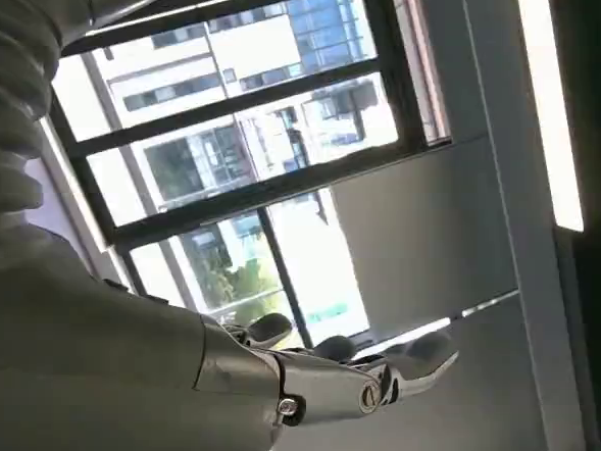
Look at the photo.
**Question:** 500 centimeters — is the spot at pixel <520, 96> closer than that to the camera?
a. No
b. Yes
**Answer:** b

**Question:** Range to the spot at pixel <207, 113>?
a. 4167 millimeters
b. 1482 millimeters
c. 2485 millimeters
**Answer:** c

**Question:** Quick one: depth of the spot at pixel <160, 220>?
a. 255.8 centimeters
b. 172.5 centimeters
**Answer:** a

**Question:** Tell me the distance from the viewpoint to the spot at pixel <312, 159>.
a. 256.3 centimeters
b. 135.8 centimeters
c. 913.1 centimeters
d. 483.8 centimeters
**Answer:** a

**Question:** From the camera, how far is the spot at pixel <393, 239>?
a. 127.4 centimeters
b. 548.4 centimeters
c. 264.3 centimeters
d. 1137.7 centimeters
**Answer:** c

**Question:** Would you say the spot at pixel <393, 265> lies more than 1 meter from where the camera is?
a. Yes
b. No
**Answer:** a

